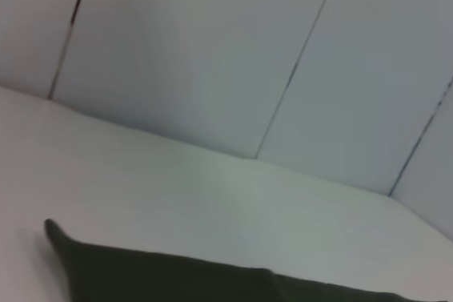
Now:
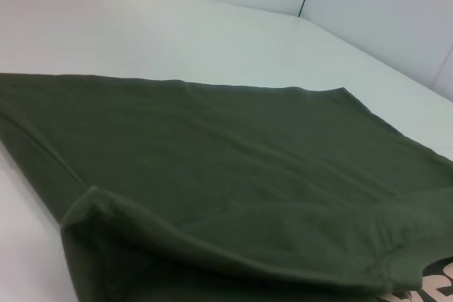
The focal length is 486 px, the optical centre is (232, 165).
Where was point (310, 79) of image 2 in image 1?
[405, 281]
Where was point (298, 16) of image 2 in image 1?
[389, 196]
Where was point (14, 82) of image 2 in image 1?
[106, 259]
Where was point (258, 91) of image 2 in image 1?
[350, 293]
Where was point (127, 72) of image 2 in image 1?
[216, 254]
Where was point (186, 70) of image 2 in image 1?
[275, 257]
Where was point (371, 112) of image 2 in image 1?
out of view
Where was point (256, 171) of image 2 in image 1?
out of view
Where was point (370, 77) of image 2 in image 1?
out of view
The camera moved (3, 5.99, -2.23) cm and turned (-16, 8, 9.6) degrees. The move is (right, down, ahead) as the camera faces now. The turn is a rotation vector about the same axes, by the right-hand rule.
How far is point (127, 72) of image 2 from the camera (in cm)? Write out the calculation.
Same point in image 1: (216, 254)
Lens distortion: small
Corrected for the turn = (216, 254) rotated by (16, -8, -9.6) degrees = (152, 125)
Shift in y = 125 − 72 = 53 px
Pixels from centre = 125 − 165 = -40 px
Depth = (focal length × move down − pixels from centre × move ahead) / shift = (486 × 5.99 − (-40) × (-2.23)) / 53 = (2911.14 − 89.2) / 53 = 2821.94 / 53 = 53.2 cm
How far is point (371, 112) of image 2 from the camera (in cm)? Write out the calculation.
Same point in image 1: out of view, so can't triangulate
Estimated depth ≈ 67.8 cm
